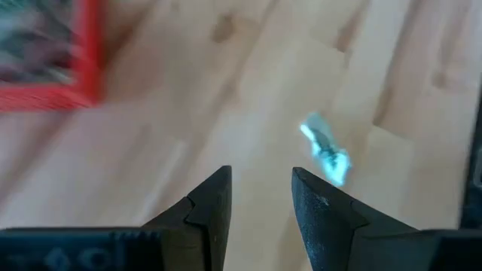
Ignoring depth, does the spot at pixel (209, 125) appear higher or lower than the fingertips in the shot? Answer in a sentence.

The spot at pixel (209, 125) is higher in the shot.

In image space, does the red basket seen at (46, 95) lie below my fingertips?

No.

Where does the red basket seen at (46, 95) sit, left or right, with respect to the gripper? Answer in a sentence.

Measured against the claw, the red basket seen at (46, 95) lies left.

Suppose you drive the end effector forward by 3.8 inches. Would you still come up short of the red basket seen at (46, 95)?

No.

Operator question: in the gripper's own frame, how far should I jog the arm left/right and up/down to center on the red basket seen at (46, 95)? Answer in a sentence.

The sideways and vertical offset from the gripper's axis to the red basket seen at (46, 95) is 5.7 inches left and 1.0 inches up.

